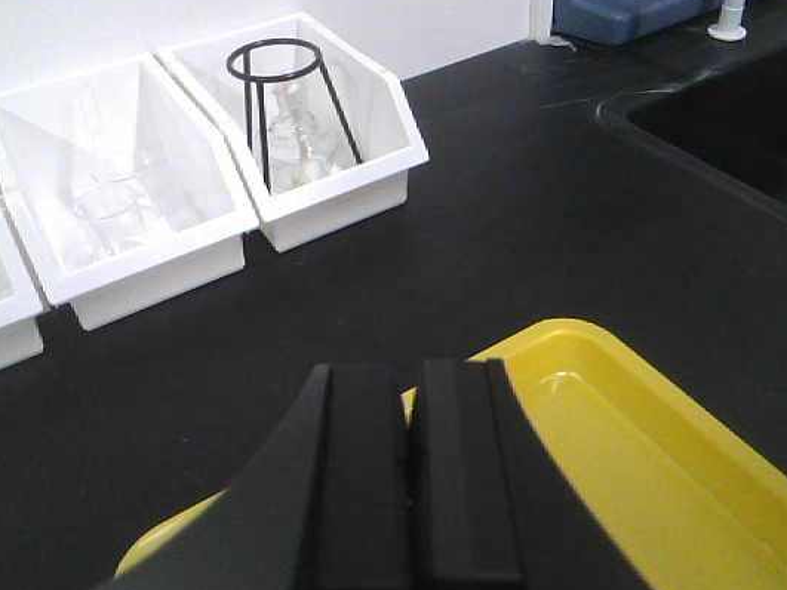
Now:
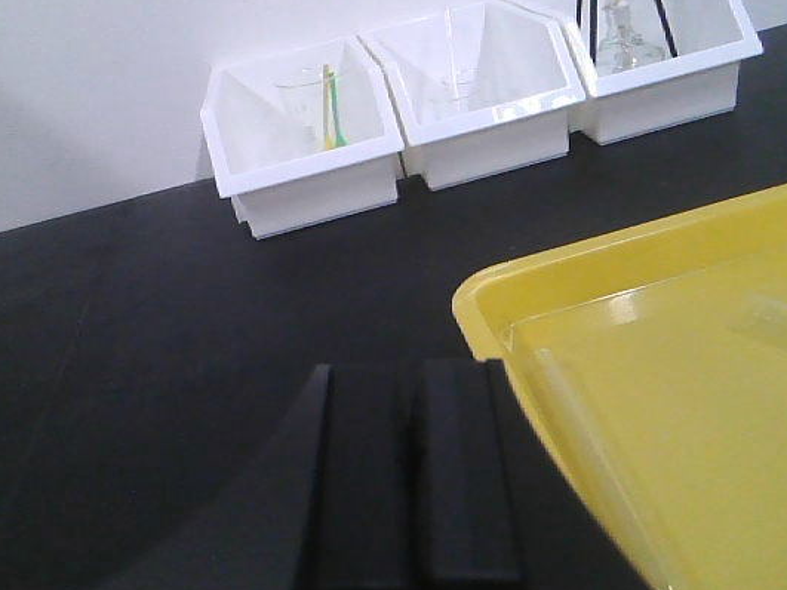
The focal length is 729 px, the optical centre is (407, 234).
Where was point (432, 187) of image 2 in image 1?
[86, 327]
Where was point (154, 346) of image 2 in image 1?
out of view
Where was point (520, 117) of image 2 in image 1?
[183, 254]
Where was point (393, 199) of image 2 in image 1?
[38, 350]
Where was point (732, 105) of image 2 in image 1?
[403, 199]
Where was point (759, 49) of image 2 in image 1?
[426, 156]
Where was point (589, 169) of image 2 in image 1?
[266, 288]
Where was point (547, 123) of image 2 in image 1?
[217, 250]
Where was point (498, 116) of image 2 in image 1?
[155, 257]
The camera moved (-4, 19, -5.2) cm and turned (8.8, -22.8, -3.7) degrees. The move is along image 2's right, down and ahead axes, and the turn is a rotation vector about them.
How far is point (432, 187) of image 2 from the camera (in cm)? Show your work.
Match in image 1: (86, 327)
Lens distortion: small
With the camera's turn undone = (86, 327) rotated by (-8.8, 22.8, 3.7) degrees = (382, 421)
Disparity in y = 421 - 187 = 234 px
Pixels from centre = 421 - 234 = 187 px
Depth = (focal length × move down - pixels from centre × move ahead) / disparity = (729 × 19 - 187 × (-5.2)) / 234 = (13851 - (-972.4)) / 234 = 14823.4 / 234 = 63.3 cm
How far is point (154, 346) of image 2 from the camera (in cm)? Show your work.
Match in image 1: out of view, so can't triangulate
Depth by eye ≈ 50.1 cm
